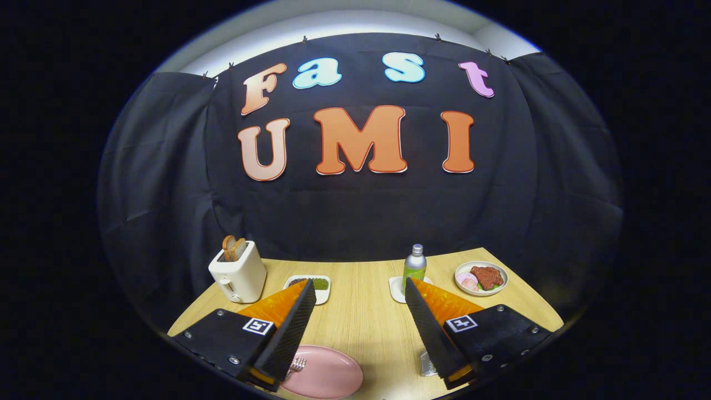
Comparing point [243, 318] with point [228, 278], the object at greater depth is point [228, 278].
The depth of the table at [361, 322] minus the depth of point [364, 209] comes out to -0.356 meters.
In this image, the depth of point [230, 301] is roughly 0.410 meters.
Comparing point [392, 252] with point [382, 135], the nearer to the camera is point [382, 135].
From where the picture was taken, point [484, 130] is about 0.591 meters away.
